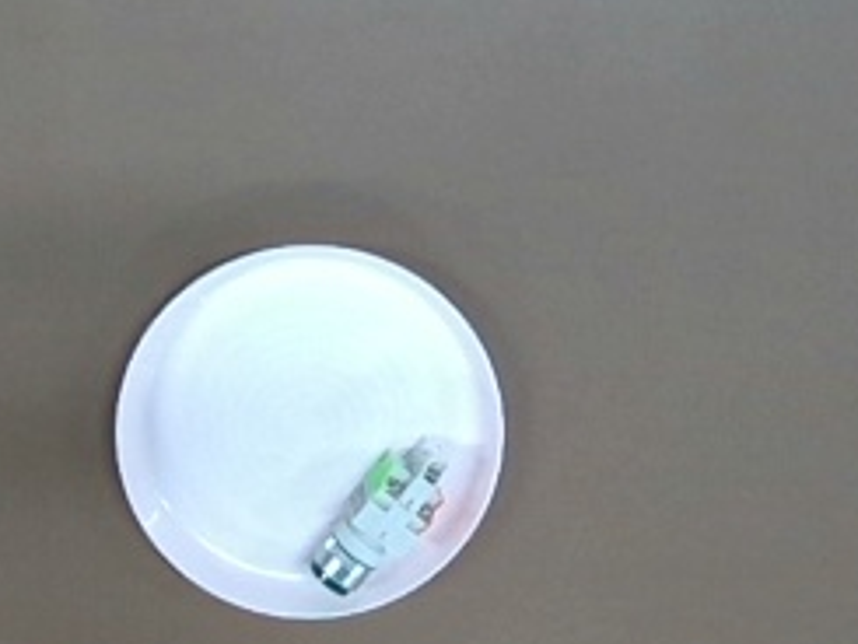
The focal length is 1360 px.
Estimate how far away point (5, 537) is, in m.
0.67
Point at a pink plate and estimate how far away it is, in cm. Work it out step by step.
Location: (260, 376)
Opposite edges: (177, 299), (442, 564)
Apparent span = √((442 − 177)² + (564 − 299)²) = 375 px
True span ≈ 18.1 cm
Depth = focal length × true span ÷ apparent span = 1360 × 18.1 ÷ 375 = 65.6 cm
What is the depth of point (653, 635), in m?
0.68
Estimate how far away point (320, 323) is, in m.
0.65
